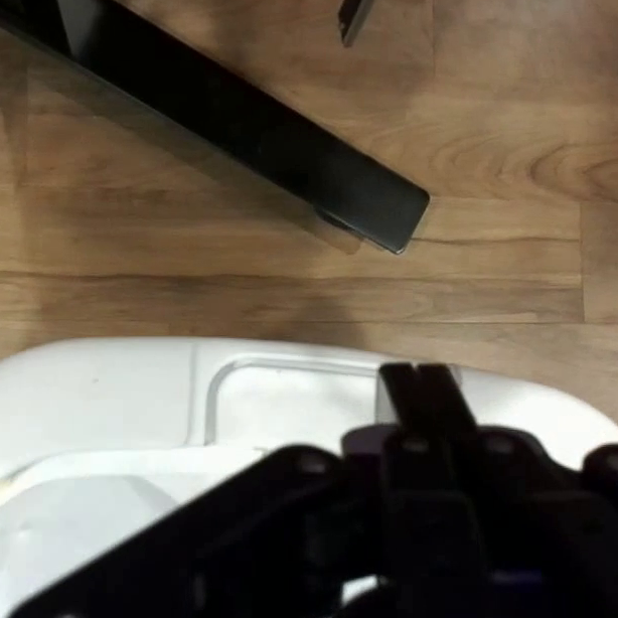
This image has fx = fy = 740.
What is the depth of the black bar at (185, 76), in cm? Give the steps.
Physical size: about 7.9 cm
Edge pixels: (162, 116), (200, 52)
Size in pixels = sqrt((200 - 162)^2 + (116 - 52)^2) = 74 px
Distance from the camera = focal length * physical size / size in pixels = 740 * 7.9 / 74 = 79.0 cm
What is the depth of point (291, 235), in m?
0.863
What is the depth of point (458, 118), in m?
0.903
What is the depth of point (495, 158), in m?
0.908
